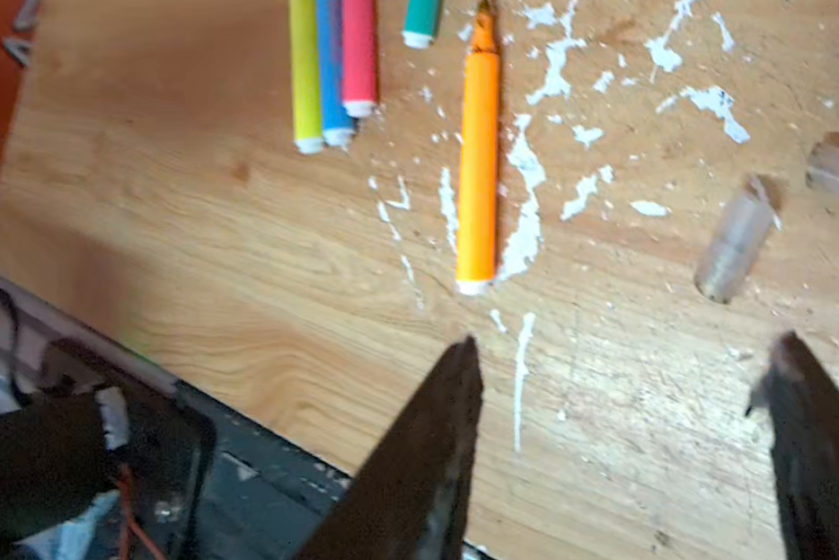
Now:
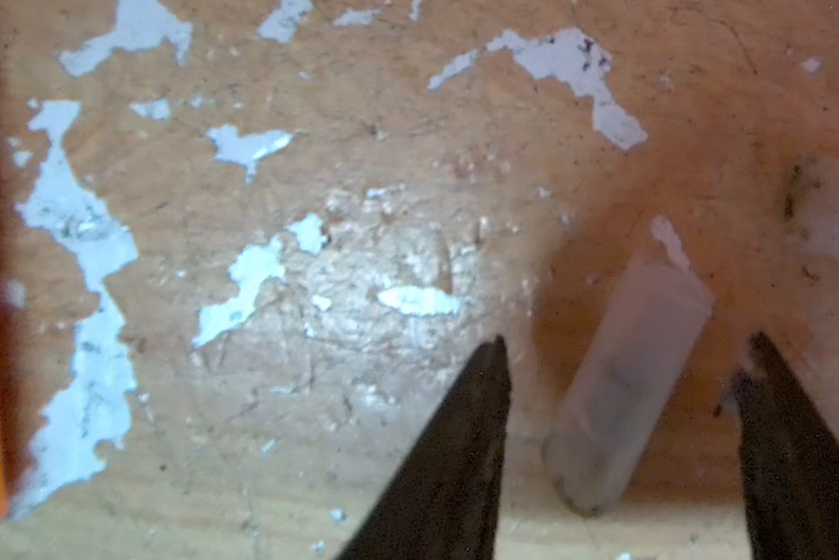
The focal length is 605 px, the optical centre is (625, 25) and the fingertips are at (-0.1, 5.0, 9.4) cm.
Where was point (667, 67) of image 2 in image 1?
[758, 104]
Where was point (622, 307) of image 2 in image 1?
[732, 211]
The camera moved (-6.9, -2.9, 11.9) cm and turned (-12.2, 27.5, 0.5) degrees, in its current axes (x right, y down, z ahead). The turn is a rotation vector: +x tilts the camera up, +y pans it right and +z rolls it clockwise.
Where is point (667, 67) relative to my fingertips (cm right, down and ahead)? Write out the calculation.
Match in image 1: (758, 104)
Lens distortion: small
With the camera's turn undone = (758, 104) rotated by (12.2, -27.5, -0.5) degrees = (461, -28)
Shift in x = 461 - 667 = -206 px
Pixels from centre = 461 - 625 = -164 px
Depth = (focal length * move right - pixels from centre * move ahead) / shift = (605 * (-6.9) - (-164) * 11.9) / (-206) = (-4174.5 - (-1951.6)) / (-206) = -2222.9 / (-206) = 10.8 cm
Right of the camera = (x - centre x) * depth / focal length = (667 - 625) * 10.8 / 605 = 0.7 cm
Down from the camera = (y - centre y) * depth / focal length = (67 - 25) * 10.8 / 605 = 0.7 cm
From the fingertips = (right, down, depth) - fingertips = (0.7, 0.7, 10.8) - (-0.1, 5.0, 9.4) = (0.8, -4.3, 1.4) cm
If I closed now, would that point be between the fingertips? no
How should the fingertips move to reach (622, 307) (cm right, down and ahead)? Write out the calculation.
Match in image 1: (732, 211)
Lens distortion: small
With the camera's turn undone = (732, 211) rotated by (12.2, -27.5, -0.5) degrees = (436, 78)
Shift in y = 78 - 307 = -229 px
Pixels from centre = 78 - 25 = 53 px
Depth = (focal length * move down - pixels from centre * move ahead) / shift = (605 * (-2.9) - 53 * 11.9) / (-229) = (-1754.5 - 630.7) / (-229) = -2385.2 / (-229) = 10.4 cm
Right of the camera ~ -0.1 cm
Down from the camera ~ 4.5 cm
From the fingertips = (right, down, depth) - fingertips = (-0.1, 4.5, 10.4) - (-0.1, 5.0, 9.4) = (0.0, -0.5, 1.0) cm
If I closed now, would that point be between the fingertips? maybe
